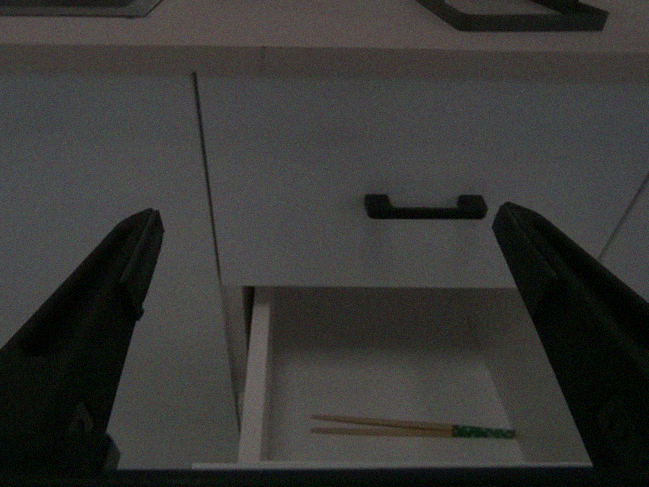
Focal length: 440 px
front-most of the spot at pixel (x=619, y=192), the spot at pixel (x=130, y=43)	the spot at pixel (x=130, y=43)
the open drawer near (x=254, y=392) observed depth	394 mm
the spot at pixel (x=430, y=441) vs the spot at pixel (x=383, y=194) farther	the spot at pixel (x=430, y=441)
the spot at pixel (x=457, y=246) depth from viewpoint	425 mm
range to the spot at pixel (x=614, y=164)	383 mm
